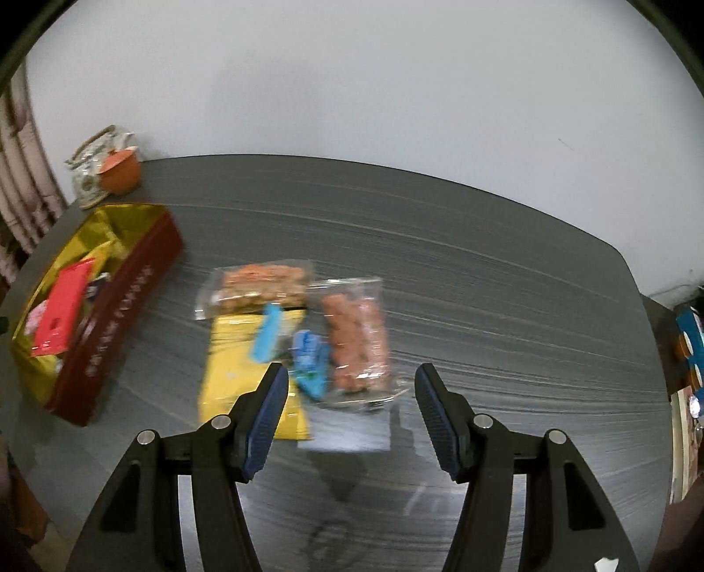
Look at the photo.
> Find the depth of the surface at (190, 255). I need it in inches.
9.7 inches.
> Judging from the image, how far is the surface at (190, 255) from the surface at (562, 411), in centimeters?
38.4 centimeters.
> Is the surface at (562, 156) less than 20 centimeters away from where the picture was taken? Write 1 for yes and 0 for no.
0
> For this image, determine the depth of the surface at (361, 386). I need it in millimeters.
160 millimeters.
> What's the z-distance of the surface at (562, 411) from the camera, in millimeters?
164 millimeters.
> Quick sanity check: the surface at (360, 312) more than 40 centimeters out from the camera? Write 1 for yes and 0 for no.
0
